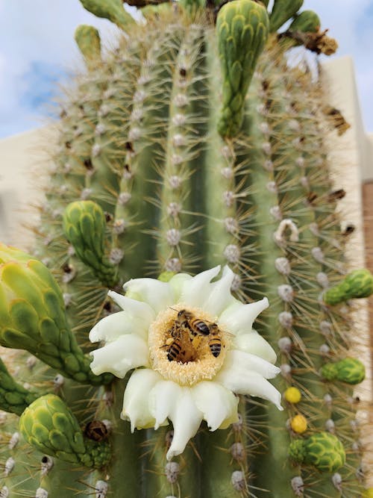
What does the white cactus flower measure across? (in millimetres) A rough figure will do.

86

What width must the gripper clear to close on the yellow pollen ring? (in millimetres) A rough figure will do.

34

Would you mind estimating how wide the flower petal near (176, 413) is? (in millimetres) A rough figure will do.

17

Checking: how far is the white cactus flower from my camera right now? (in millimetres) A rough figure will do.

312

